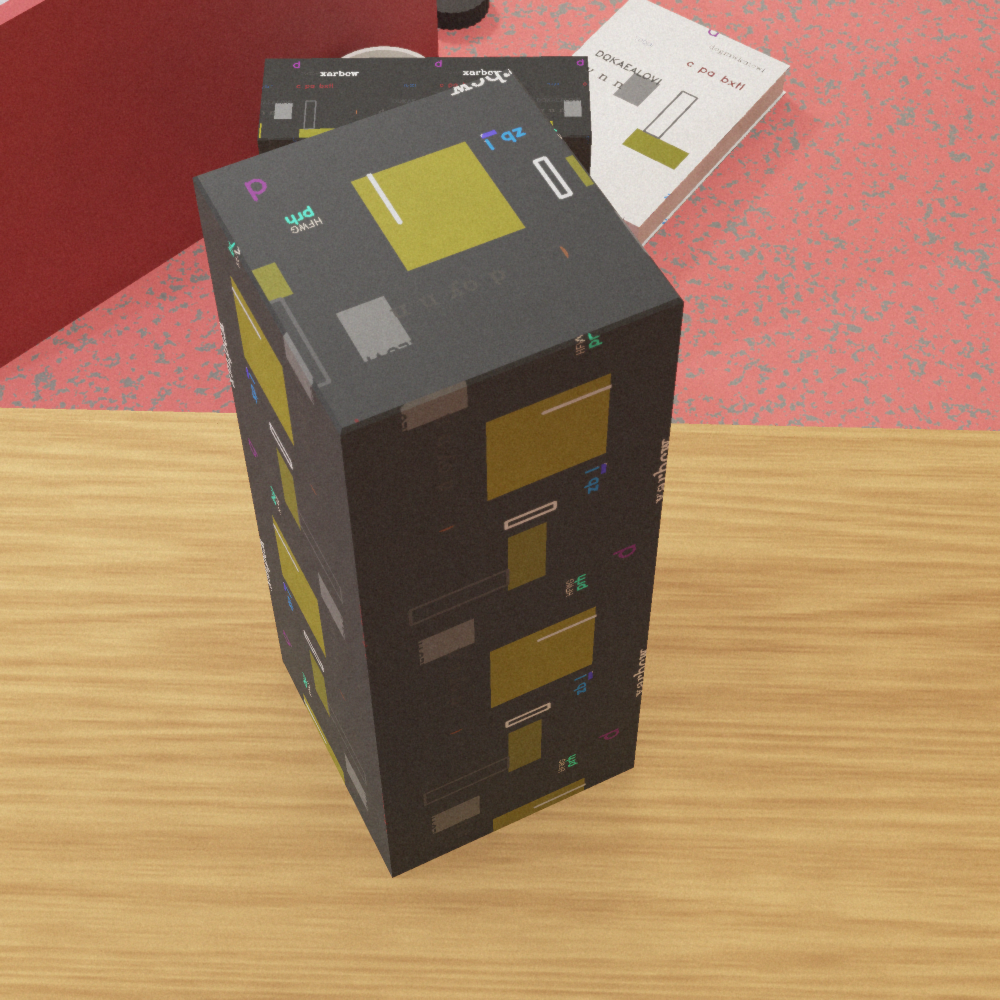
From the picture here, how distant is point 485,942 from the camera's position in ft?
1.568

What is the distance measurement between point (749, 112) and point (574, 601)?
0.847 metres

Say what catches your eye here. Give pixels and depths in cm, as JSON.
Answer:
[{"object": "book", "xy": [668, 108], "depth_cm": 120.8}]

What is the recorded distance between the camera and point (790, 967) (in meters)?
0.474

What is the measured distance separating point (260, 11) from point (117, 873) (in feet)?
2.324

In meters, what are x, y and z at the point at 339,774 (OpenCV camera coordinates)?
(-0.042, 0.072, 0.506)

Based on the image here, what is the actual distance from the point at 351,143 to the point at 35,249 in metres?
0.736

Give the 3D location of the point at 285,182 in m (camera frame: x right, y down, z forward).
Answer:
(-0.042, -0.062, 0.375)

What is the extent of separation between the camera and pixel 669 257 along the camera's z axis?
1.165 m

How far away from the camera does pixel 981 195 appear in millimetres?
1194

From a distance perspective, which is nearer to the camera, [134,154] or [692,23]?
[134,154]

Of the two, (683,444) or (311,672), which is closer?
(311,672)

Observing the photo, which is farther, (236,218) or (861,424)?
(861,424)

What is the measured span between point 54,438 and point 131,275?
0.596 metres

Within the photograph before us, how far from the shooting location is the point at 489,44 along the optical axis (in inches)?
50.35

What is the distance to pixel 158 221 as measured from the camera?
3.731ft

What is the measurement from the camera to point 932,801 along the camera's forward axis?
19.69 inches

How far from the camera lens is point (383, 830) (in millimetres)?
470
